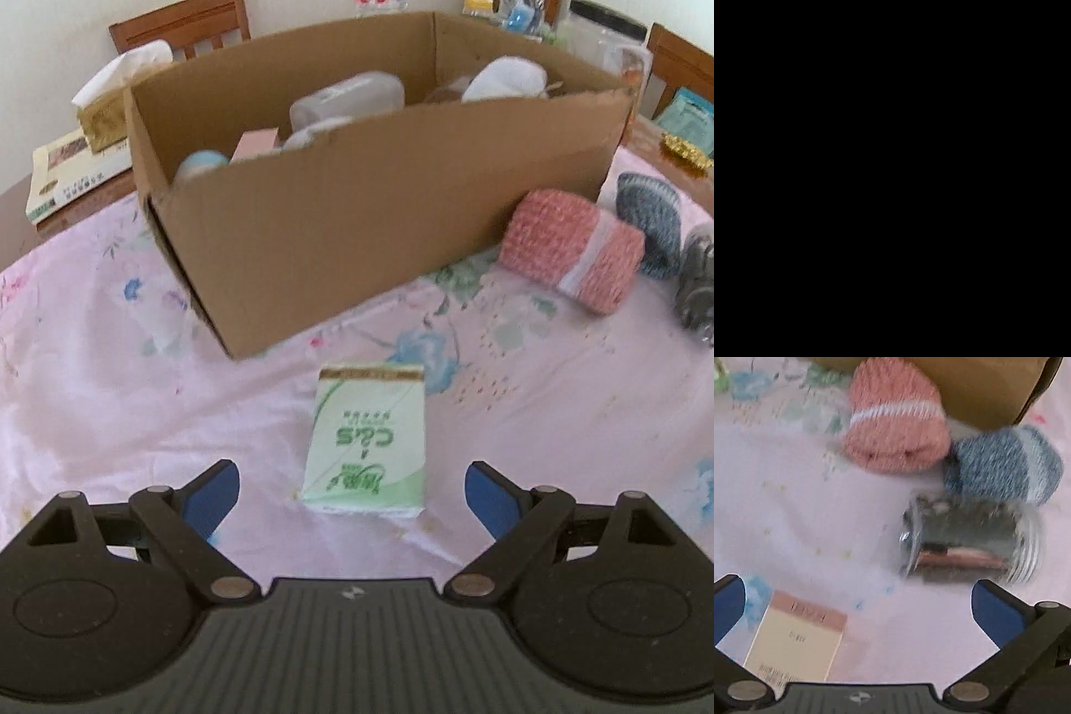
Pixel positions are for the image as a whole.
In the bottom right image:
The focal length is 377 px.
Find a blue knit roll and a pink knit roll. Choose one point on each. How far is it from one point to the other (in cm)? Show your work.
Blue knit roll: at (1004, 464), depth ≈ 22.5 cm
Pink knit roll: at (897, 415), depth ≈ 23.8 cm
Difference in the image plane ≈ 7.4 cm
Depth difference = 23.8 - 22.5 = 1.3 cm
Straight-line distance = sqrt(difference in the image plane^2 + depth difference^2) = sqrt(7.4^2 + 1.3^2) = 7.5 cm
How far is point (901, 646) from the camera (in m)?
0.198
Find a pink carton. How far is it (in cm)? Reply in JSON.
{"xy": [799, 635], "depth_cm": 17.3}
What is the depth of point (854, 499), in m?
0.243
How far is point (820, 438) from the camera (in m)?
0.266
